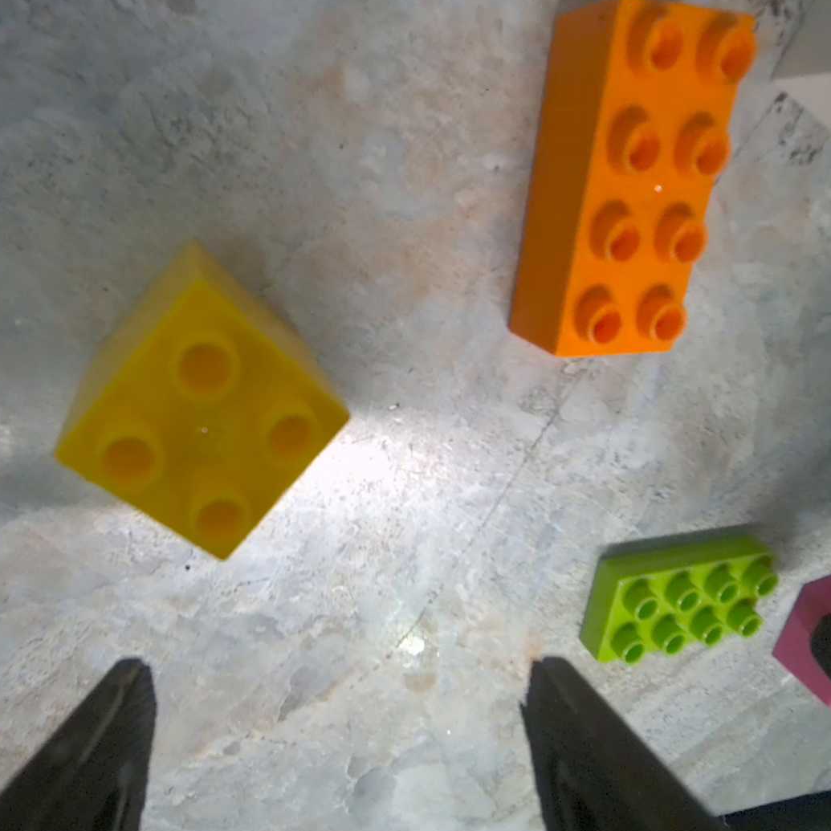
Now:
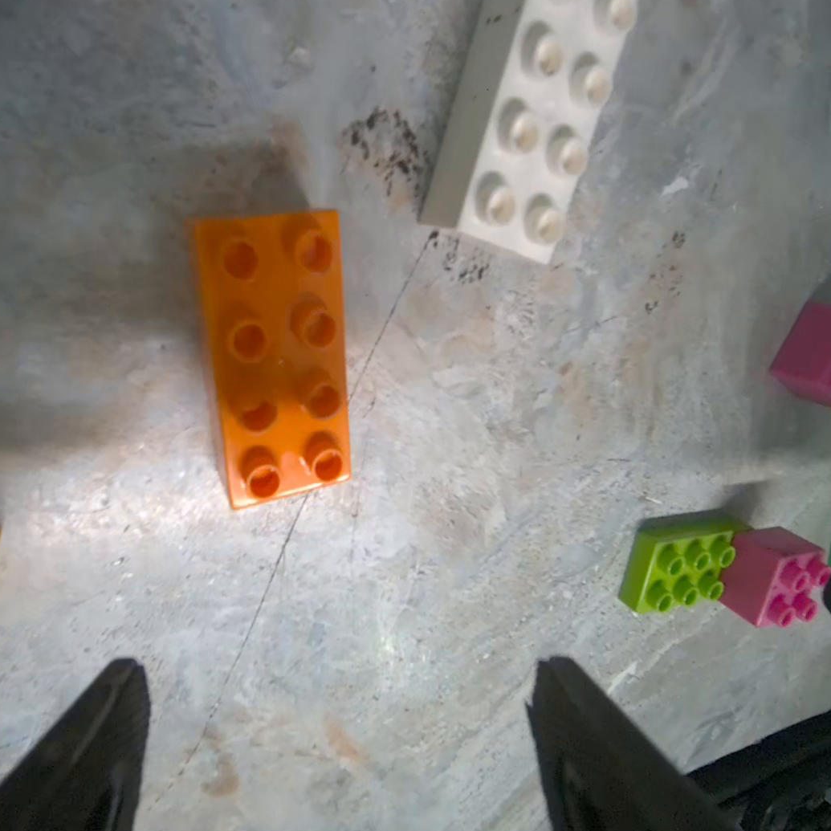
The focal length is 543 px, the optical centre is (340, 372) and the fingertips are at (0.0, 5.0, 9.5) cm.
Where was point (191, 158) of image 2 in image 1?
out of view
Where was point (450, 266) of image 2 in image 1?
[785, 141]
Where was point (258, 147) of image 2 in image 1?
out of view
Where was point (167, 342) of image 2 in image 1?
[501, 163]
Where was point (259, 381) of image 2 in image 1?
[632, 205]
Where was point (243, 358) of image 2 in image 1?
[632, 170]
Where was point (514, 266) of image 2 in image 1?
out of view
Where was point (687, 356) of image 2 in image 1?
out of view
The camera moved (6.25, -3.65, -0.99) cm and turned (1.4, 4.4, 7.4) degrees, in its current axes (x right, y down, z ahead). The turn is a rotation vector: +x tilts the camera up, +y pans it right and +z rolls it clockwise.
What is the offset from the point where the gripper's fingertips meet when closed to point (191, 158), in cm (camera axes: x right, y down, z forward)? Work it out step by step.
Same point in image 1: out of view, so can't triangulate
Estimated depth ≈ 12.3 cm
Right of the camera ≈ -3.4 cm
Down from the camera ≈ -4.6 cm
Offset = (right, down, depth) - fingertips = (-3.4, -4.6, 12.3) - (0.0, 5.0, 9.5) = (-3.4, -9.6, 2.8) cm
Between the fingers? no
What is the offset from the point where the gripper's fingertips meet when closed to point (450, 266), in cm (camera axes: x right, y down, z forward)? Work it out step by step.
Same point in image 1: (785, 141)
Lens distortion: small
Without the rotation = (785, 141) rotated by (-1.4, -4.4, -7.4) degrees = (686, 119)
Disparity in x = 686 - 450 = 236 px
Pixels from centre = 686 - 340 = 346 px
Depth = (focal length × move right - pixels from centre × move ahead) / disparity = (543 × 6.25 - 346 × (-0.99)) / 236 = (3393.75 - (-342.54)) / 236 = 3736.29 / 236 = 15.8 cm
Right of the camera ≈ 3.2 cm
Down from the camera ≈ -2.9 cm
Offset = (right, down, depth) - fingertips = (3.2, -2.9, 15.8) - (0.0, 5.0, 9.5) = (3.2, -7.9, 6.3) cm
Between the fingers? no
